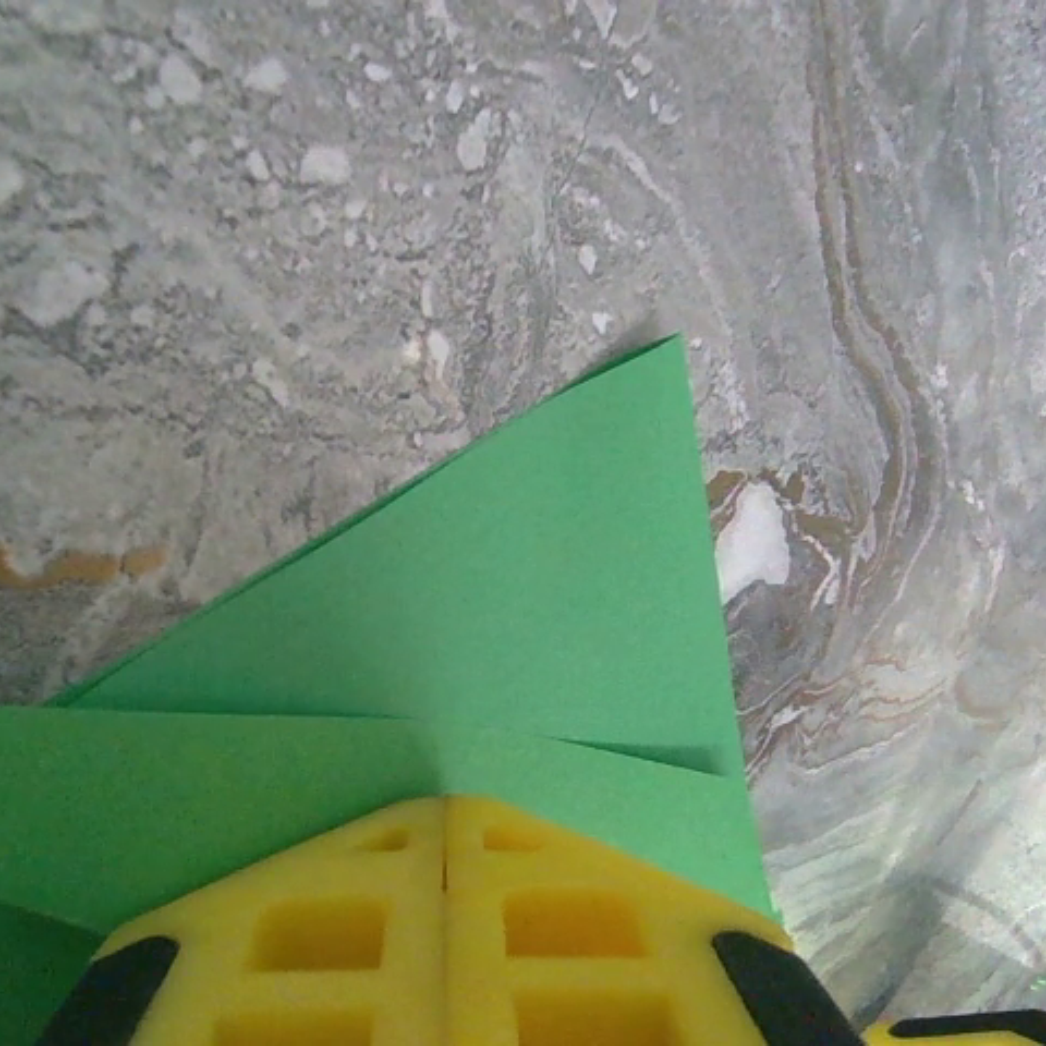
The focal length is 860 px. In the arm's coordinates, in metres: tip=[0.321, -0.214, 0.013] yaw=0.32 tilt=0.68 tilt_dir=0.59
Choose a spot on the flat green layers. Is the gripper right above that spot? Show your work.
Flat green layers: at (524, 589)
Where the gripper would land: (429, 839)
Error right in the image ≈ 0.011 m
Error up in the image ≈ 0.028 m
Image right, in the arm's axes = (cos(yaw), sin(yaw)) = (cos(0.32), sin(0.32)) = (0.949, 0.315)
Image up, in the arm's axes = (-sin(yaw), cos(yaw)) = (-0.315, 0.949)
Move = error right * image right + error up * image up = 0.011 * (0.949, 0.315) + 0.028 * (-0.315, 0.949) = (0.002, 0.030) m
Target = tip + move = (0.321, -0.214) + (0.002, 0.030) = (0.323, -0.184) m
Length of the move = sqrt(0.002^2 + 0.030^2) = 0.030 m
Lined up (within 0.02 m)? 0.030 >= 0.02, so no
